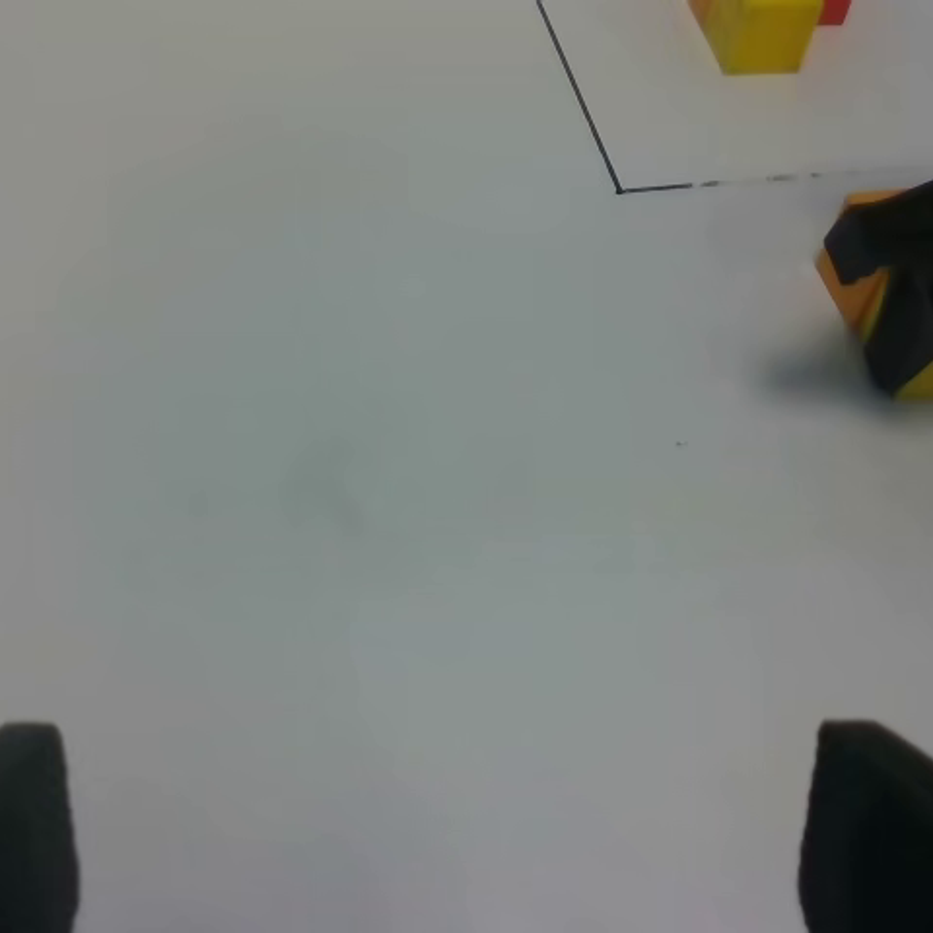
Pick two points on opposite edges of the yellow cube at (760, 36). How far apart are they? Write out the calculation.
Physical size ≈ 5.0 cm
Edges: (706, 36), (811, 36)
Size in the image = 811 - 706 = 105 px
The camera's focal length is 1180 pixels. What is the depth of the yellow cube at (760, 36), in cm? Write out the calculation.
Distance = focal length * physical size / size in the image = 1180 * 5.0 / 105 = 56.2 cm
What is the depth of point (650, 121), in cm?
56.2
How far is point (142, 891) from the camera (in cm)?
34.5
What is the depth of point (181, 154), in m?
0.54
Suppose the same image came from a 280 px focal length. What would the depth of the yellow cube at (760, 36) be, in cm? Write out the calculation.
Distance = focal length * physical size / size in the image = 280 * 5.0 / 105 = 13.3 cm
